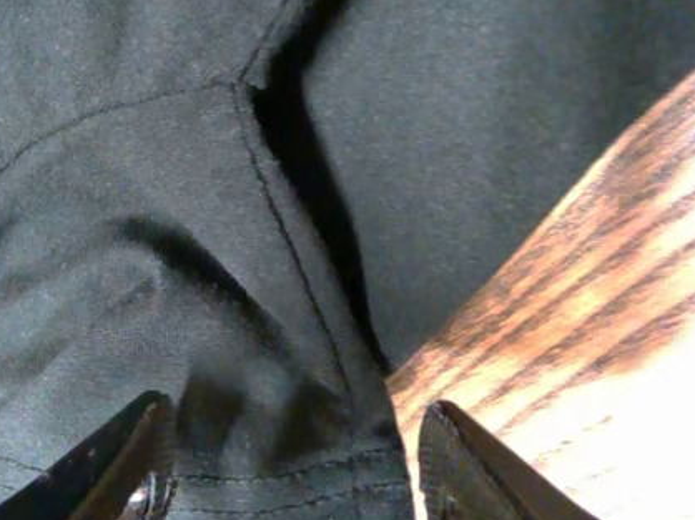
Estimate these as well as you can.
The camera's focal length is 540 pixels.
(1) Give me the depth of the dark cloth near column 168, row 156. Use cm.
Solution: 9.4 centimeters
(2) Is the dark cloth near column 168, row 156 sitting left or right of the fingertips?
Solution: left
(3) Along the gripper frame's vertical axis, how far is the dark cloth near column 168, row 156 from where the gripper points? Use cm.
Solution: 4.3 centimeters up
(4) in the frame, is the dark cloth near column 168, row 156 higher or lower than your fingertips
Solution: higher
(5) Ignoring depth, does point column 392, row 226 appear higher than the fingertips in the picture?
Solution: yes
